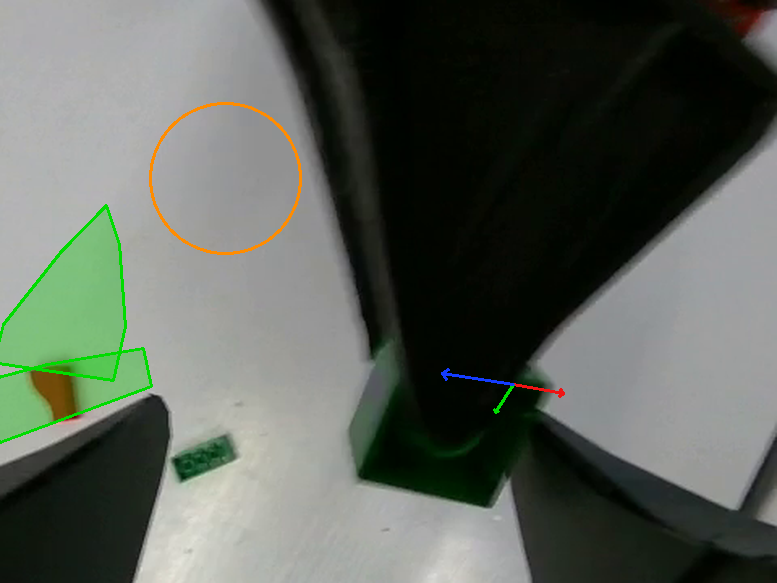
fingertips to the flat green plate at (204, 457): 23.0 centimeters
